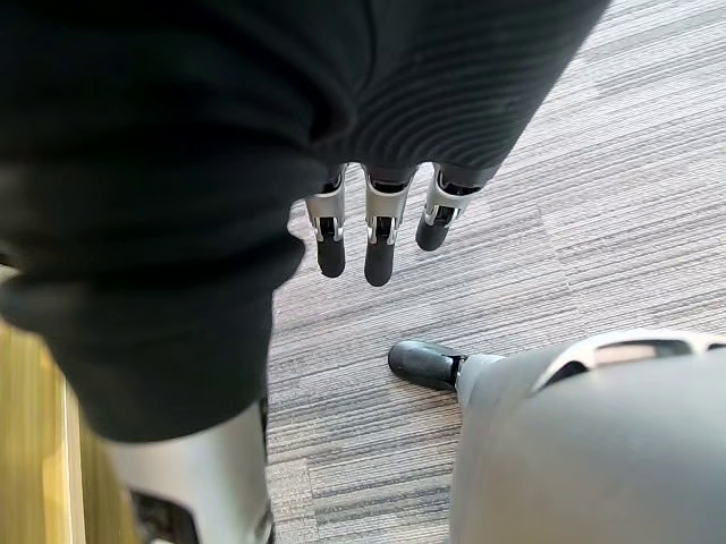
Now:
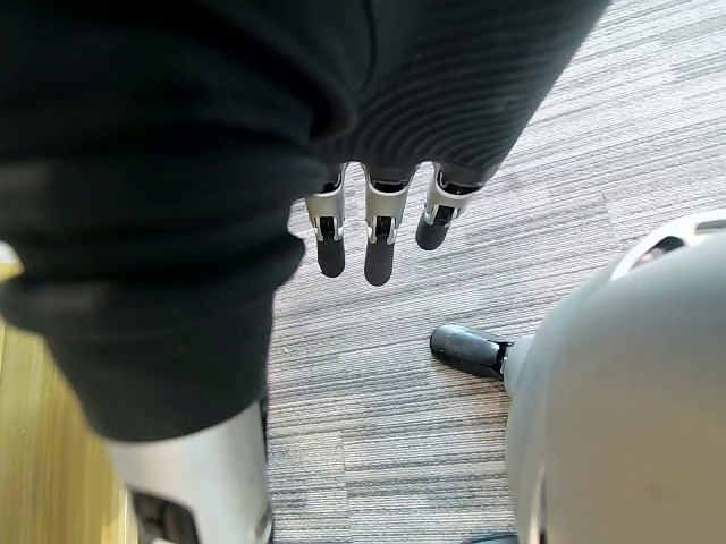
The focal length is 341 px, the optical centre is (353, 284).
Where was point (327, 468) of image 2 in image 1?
[294, 498]
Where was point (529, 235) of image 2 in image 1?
[473, 248]
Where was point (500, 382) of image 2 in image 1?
[456, 395]
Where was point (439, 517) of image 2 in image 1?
[410, 534]
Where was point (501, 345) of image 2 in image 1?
[455, 358]
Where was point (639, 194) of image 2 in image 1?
[570, 206]
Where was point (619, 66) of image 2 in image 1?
hidden
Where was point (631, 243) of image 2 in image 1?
[566, 252]
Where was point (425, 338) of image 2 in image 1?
[384, 355]
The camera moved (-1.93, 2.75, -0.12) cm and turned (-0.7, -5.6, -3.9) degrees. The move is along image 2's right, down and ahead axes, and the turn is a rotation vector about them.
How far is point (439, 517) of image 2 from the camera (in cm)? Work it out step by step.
Match in image 1: (410, 534)
Lens distortion: small
Without the rotation = (410, 534) rotated by (0.7, 5.6, 3.9) degrees = (427, 537)
Parallax in y = 537 - 517 = 20 px
Pixels from centre = 537 - 284 = 253 px
Depth = (focal length * move down - pixels from centre * move ahead) / parallax = (341 * 2.75 - 253 * (-0.12)) / 20 = (937.75 - (-30.36)) / 20 = 968.11 / 20 = 48.4 cm
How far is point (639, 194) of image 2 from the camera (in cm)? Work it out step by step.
Match in image 1: (570, 206)
Lens distortion: small
Without the rotation = (570, 206) rotated by (0.7, 5.6, 3.9) degrees = (626, 213)
Parallax in y = 213 - 194 = 19 px
Pixels from centre = 213 - 284 = -71 px
Depth = (focal length * move down - pixels from centre * move ahead) / parallax = (341 * 2.75 - (-71) * (-0.12)) / 19 = (937.75 - 8.52) / 19 = 929.23 / 19 = 48.9 cm
